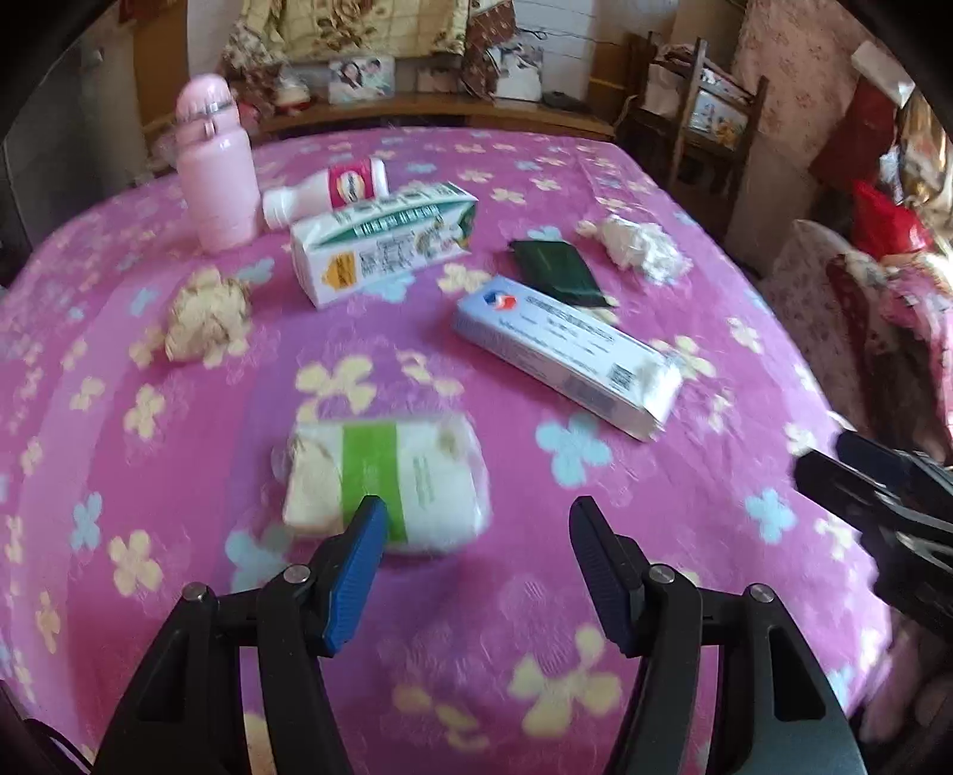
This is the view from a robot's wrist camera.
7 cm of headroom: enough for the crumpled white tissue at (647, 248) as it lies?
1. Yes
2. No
1.
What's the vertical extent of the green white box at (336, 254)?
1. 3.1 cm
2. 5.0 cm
2.
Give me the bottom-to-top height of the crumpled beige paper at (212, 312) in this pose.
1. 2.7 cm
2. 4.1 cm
2.
